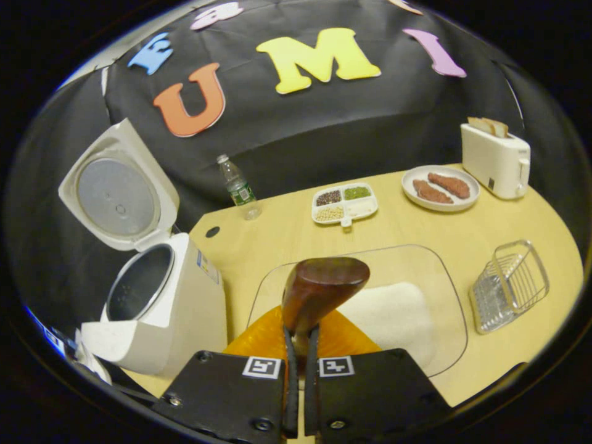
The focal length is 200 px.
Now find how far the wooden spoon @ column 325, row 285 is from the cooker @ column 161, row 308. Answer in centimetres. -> 20.9cm.
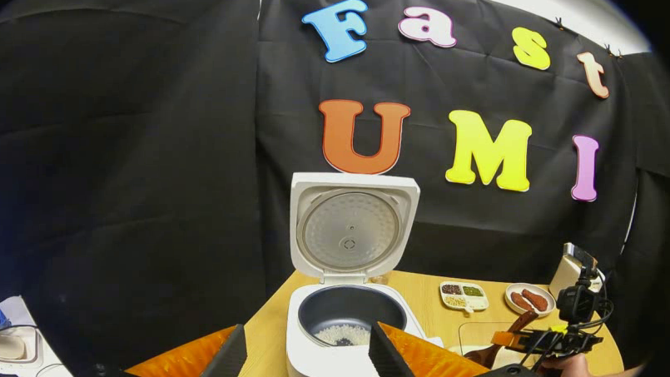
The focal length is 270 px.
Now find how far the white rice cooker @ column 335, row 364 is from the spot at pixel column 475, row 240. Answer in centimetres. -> 75.9cm.
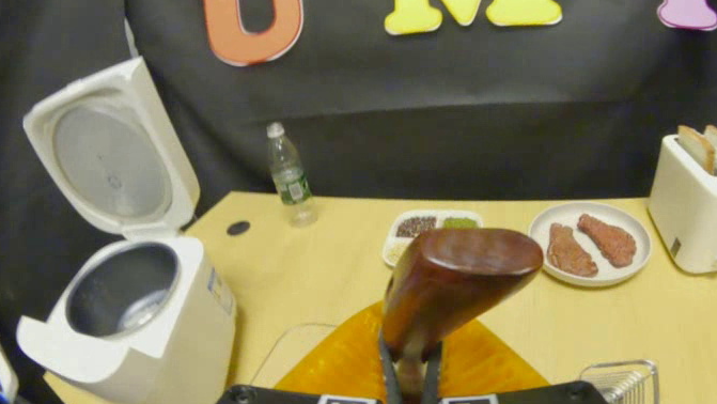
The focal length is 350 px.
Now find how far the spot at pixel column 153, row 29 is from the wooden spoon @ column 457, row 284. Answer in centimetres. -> 100.0cm.
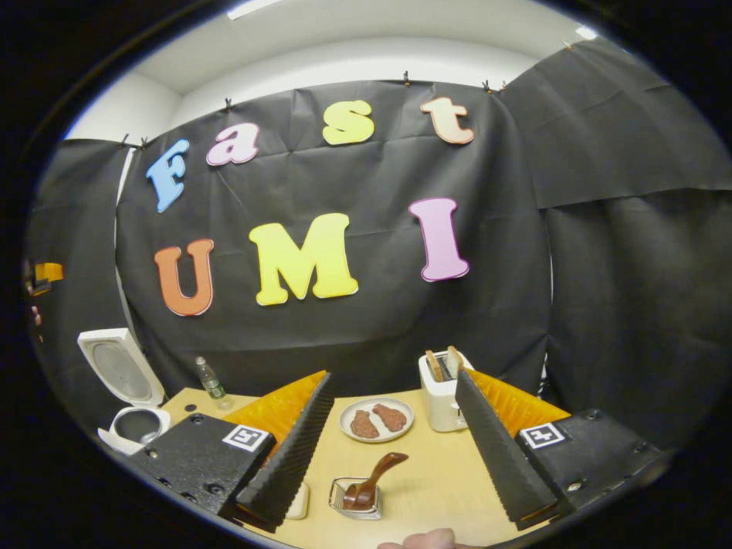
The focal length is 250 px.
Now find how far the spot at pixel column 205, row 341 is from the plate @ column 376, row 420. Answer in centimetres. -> 70.2cm.
